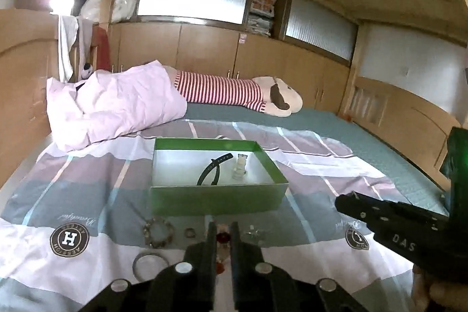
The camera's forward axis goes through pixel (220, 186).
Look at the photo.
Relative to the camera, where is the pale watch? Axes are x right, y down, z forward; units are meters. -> (0.046, -0.020, 0.505)
